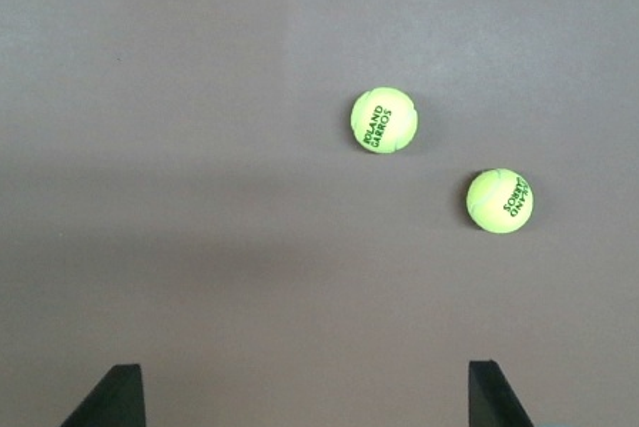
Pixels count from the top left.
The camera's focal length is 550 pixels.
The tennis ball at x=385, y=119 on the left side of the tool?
No.
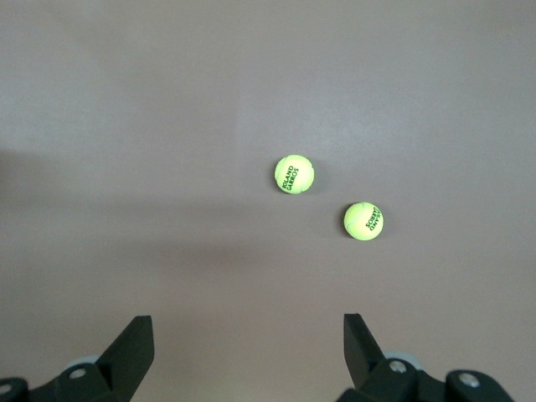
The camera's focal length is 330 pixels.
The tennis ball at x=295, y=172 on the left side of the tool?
No.
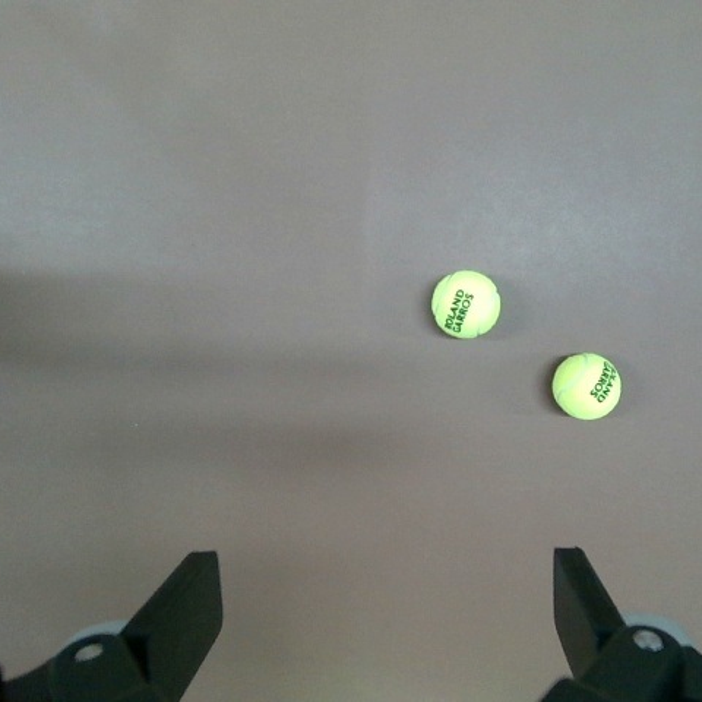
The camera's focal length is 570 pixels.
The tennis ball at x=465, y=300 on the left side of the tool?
No.
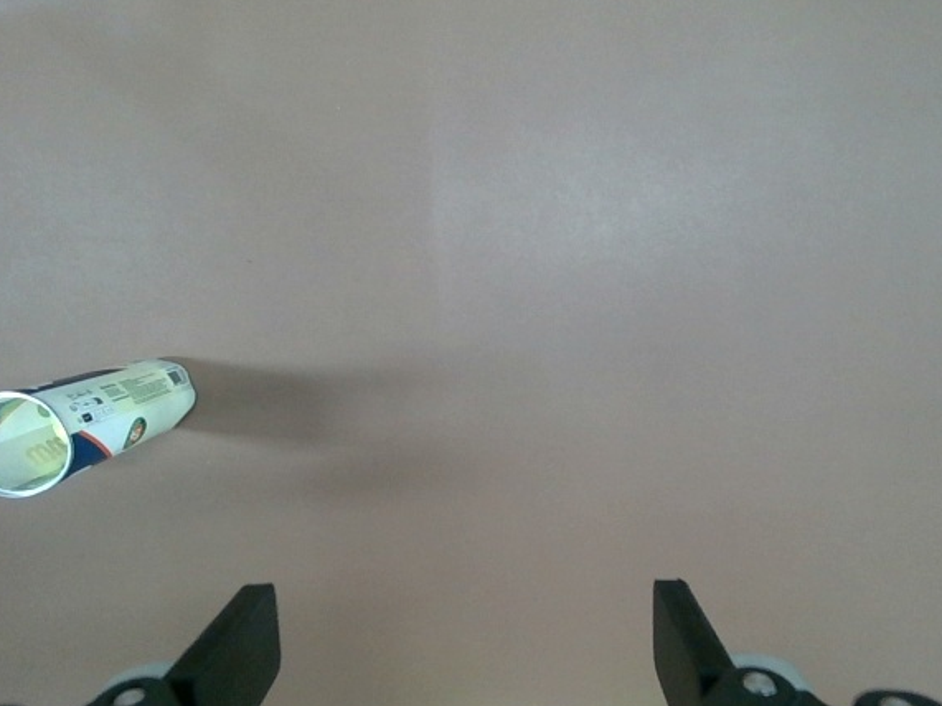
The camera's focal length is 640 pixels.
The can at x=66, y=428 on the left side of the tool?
Yes.
